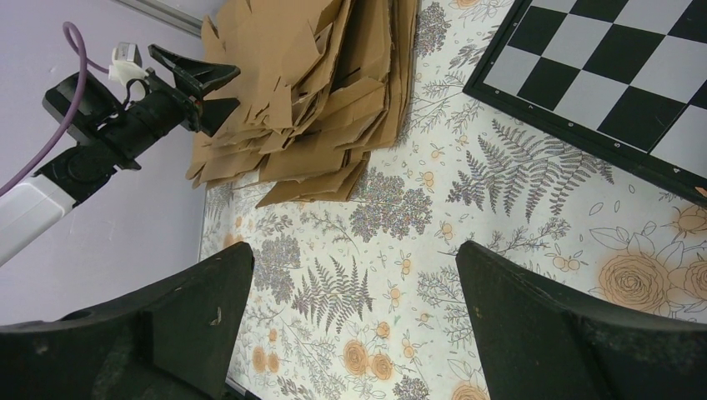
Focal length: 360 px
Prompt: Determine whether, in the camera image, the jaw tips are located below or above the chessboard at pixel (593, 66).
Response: below

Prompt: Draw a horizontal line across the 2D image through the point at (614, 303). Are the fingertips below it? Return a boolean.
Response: false

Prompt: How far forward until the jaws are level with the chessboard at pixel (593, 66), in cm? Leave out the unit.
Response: 16.8

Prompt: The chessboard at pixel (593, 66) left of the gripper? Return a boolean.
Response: false

